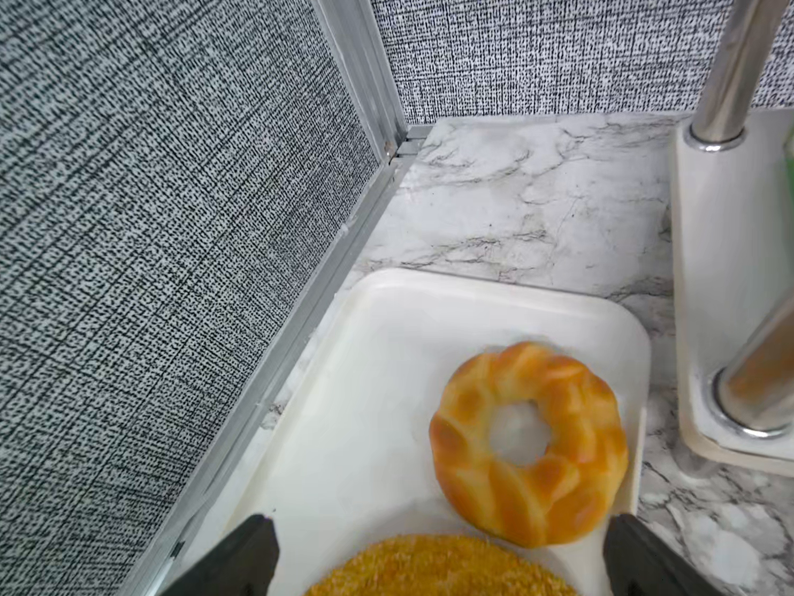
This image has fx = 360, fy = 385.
Question: What left-right shift would put the TCP in line with the seeded loaf @ (429, 590) in cm? Return JSON. Positive means right.
Answer: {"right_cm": -0.1}

Question: What left-right shift would put the TCP in line with the white tray @ (353, 390) in cm? Return JSON. Use signs: + is right.
Answer: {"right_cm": -5.6}

Question: what's the forward distance to the seeded loaf @ (429, 590) from the fingertips along the gripper's pointing direction
In cm, please. Return JSON.
Answer: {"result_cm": 2.0}

Question: In the wrist cam view, is the seeded loaf @ (429, 590) up or down from where the gripper points, and by how much in cm? Return JSON. Positive means down.
Answer: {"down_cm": 6.4}

Question: Would moving the gripper 8 cm in its pointing direction leave it still before the white tray @ (353, 390)? Return JSON.
Answer: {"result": true}

